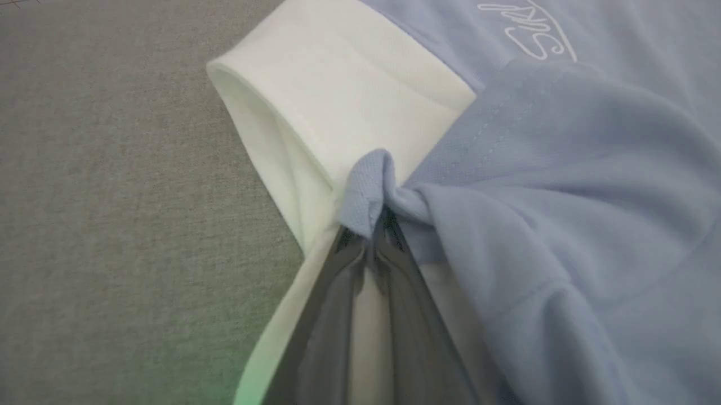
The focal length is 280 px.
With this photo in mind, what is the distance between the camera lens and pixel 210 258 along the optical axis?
101 mm

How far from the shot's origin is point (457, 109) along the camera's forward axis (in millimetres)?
116

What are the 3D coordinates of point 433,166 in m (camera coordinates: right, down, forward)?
(0.029, -0.010, 0.107)

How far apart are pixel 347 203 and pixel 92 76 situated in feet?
0.538

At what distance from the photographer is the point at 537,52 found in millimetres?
143

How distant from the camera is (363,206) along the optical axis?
0.092m

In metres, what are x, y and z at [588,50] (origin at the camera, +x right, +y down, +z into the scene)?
(0.128, -0.080, 0.148)

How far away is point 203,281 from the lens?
97mm

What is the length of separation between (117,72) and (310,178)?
0.131 metres

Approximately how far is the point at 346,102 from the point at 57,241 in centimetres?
12.9

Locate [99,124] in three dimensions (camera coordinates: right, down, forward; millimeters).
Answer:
(-125, -33, 128)

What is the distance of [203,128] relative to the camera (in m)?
0.125

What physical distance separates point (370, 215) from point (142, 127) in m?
0.117

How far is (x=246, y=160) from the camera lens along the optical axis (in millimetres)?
117

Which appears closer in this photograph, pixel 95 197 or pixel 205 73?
pixel 95 197

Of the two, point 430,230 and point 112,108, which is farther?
point 112,108

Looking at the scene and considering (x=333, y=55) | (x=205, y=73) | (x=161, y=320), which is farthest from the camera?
(x=205, y=73)

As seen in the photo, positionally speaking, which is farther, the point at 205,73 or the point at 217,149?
the point at 205,73

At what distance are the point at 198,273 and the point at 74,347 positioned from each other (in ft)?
0.159

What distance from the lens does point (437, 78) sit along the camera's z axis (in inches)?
4.63

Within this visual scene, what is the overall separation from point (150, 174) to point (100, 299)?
0.051 metres

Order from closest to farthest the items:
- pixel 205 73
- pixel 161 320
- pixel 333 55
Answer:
pixel 161 320 → pixel 333 55 → pixel 205 73

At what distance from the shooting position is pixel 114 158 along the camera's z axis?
0.119m
